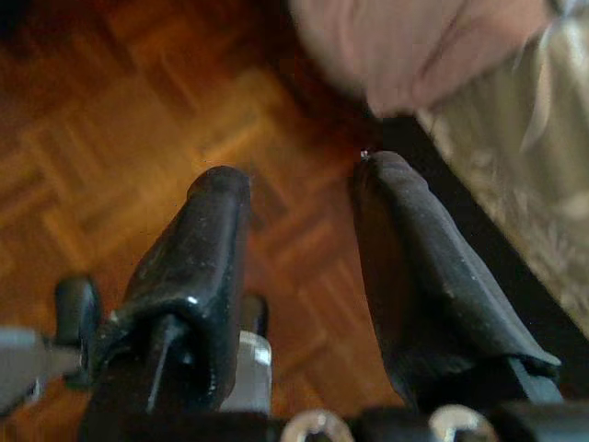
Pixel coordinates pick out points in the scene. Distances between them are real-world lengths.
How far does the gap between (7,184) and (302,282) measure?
0.57 metres

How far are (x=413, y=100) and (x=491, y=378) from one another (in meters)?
0.47

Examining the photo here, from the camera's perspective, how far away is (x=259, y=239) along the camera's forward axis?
2.268 ft

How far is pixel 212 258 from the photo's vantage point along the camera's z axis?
62 millimetres

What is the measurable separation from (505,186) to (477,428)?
0.45m

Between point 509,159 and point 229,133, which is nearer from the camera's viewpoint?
point 509,159

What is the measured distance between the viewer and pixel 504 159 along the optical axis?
411 mm

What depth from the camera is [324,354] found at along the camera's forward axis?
675 mm

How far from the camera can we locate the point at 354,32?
482 mm

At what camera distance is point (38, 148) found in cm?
67.6

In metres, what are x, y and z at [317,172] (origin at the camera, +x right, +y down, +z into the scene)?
(0.049, -0.088, 0.709)

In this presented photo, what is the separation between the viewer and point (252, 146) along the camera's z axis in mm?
703

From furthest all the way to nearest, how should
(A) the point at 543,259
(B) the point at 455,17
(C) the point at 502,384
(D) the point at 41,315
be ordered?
(D) the point at 41,315, (A) the point at 543,259, (B) the point at 455,17, (C) the point at 502,384

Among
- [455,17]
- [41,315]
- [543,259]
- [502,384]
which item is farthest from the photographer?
[41,315]

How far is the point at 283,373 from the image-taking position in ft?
2.19

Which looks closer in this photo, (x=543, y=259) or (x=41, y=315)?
(x=543, y=259)

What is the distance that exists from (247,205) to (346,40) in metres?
0.49

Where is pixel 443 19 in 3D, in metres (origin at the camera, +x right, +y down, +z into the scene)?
(0.153, -0.200, 0.365)

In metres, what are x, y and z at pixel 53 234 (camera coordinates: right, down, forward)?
(-0.427, 0.029, 0.657)

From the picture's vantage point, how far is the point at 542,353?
63 mm

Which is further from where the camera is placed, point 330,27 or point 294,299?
point 294,299

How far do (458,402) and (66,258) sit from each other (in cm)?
72.8

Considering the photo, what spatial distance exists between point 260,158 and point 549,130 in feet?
1.54
